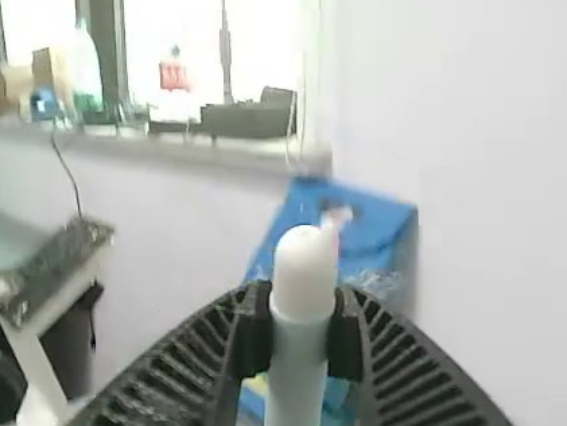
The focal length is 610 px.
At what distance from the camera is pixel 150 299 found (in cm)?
117.2

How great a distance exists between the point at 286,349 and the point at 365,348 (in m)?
0.024

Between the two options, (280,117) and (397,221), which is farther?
(280,117)

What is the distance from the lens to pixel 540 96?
0.518 metres

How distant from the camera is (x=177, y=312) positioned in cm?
109.5

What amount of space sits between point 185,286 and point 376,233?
497 mm

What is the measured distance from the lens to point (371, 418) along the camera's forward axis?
0.299ft

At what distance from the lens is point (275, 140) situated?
2.692ft

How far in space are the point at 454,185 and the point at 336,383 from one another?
234 millimetres

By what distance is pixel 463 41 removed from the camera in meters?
0.571

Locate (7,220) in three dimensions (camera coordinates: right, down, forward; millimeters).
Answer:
(-758, 18, 1778)

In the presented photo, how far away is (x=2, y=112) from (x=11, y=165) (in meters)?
0.184

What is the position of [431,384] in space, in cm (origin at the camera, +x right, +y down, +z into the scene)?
(2.4, 2.7, 9.6)

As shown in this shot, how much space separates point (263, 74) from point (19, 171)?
98.3cm

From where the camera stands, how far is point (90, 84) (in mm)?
1529

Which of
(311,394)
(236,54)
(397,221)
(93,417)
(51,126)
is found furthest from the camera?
(51,126)

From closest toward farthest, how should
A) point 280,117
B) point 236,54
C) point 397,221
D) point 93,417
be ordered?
point 93,417 < point 397,221 < point 280,117 < point 236,54

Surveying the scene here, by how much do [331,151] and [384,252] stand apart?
0.529 ft

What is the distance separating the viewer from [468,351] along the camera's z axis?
2.028ft

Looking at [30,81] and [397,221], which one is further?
[30,81]

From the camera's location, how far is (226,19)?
1018 mm

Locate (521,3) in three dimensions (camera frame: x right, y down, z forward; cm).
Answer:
(21.3, -18.8, 52.0)

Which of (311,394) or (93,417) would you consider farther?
(311,394)
